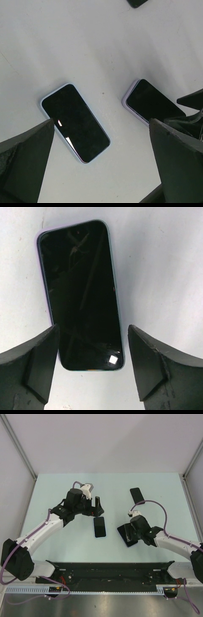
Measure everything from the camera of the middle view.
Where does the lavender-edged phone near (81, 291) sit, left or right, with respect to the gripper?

Left.

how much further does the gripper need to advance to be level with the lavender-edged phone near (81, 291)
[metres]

0.042 metres.

